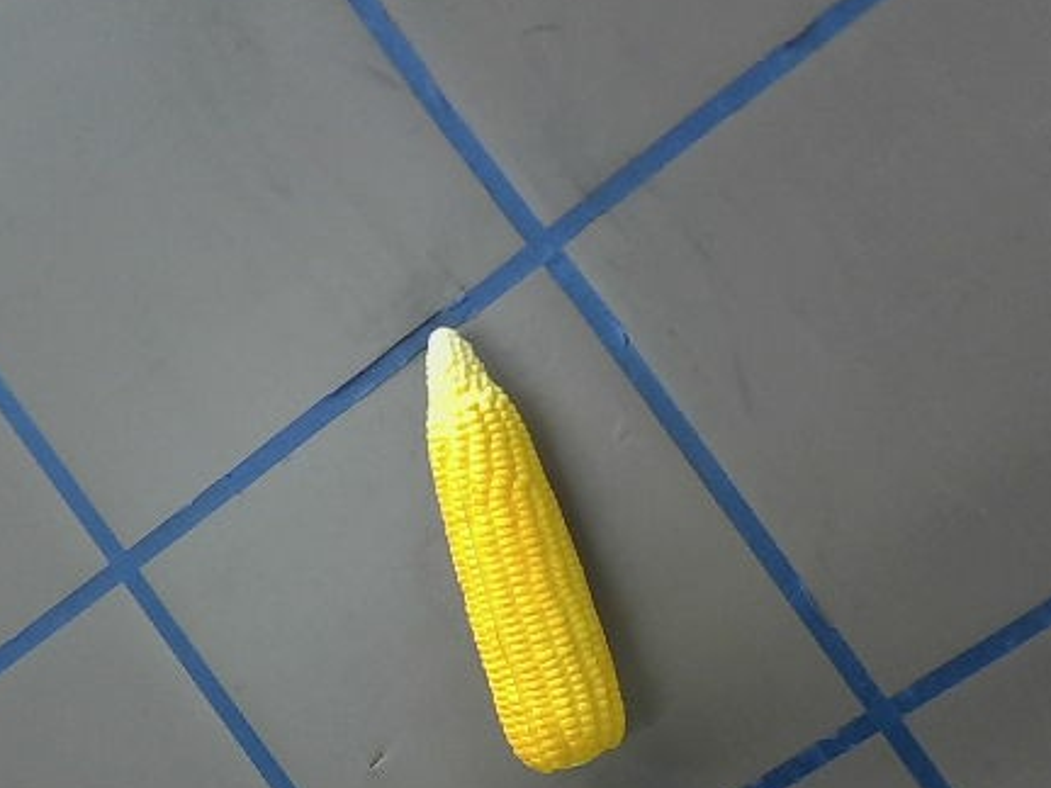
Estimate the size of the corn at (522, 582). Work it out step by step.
Actual size: about 18.3 cm
Opposite edges: (444, 330), (579, 764)
Size in pixels = sqrt((579 - 444)^2 + (764 - 330)^2) = 455 px
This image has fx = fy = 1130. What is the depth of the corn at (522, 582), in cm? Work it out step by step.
Distance from the camera = focal length * actual size / size in pixels = 1130 * 18.3 / 455 = 45.4 cm
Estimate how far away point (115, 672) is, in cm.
52.1
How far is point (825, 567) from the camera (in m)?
0.47
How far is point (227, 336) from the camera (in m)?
0.49
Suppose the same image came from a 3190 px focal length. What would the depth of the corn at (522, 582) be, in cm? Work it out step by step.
Distance from the camera = focal length * actual size / size in pixels = 3190 * 18.3 / 455 = 128.3 cm
